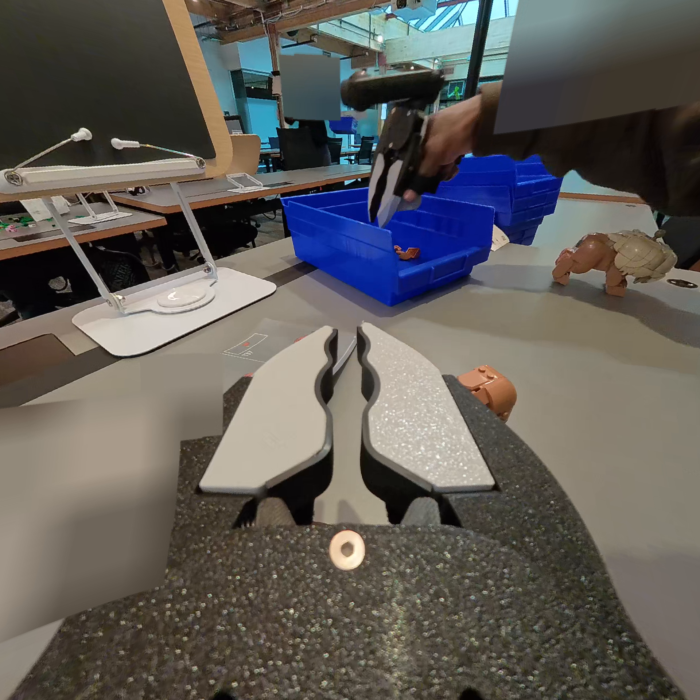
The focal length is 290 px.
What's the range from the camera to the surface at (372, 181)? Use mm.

Approximately 451 millimeters.

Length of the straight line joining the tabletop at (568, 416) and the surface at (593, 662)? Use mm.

Somewhere around 254 millimeters.

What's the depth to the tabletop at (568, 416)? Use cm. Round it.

Looks like 24 centimeters.

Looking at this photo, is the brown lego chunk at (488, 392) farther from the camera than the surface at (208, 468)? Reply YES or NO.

YES

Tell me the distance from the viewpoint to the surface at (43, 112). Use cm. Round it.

Approximately 29 centimeters.

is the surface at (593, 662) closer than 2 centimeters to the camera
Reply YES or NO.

NO

